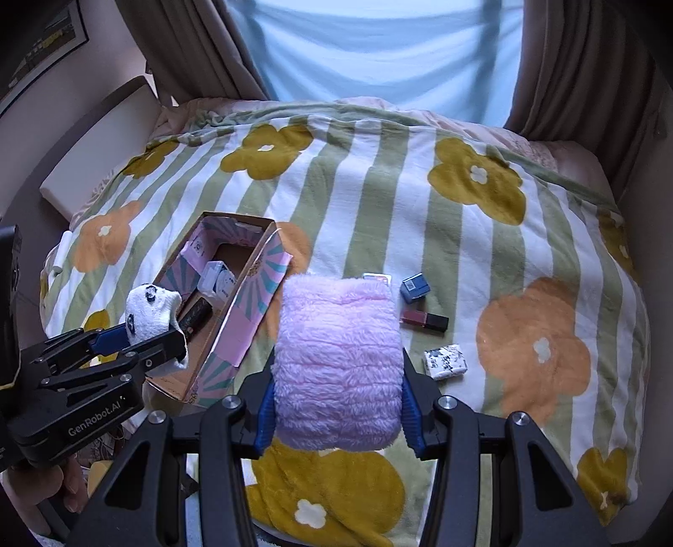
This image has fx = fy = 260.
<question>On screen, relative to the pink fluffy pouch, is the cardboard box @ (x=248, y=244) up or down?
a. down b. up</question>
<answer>b</answer>
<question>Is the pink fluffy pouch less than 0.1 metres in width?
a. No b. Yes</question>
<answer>b</answer>
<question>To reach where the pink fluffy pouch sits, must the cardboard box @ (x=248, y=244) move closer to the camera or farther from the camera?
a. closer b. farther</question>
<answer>a</answer>
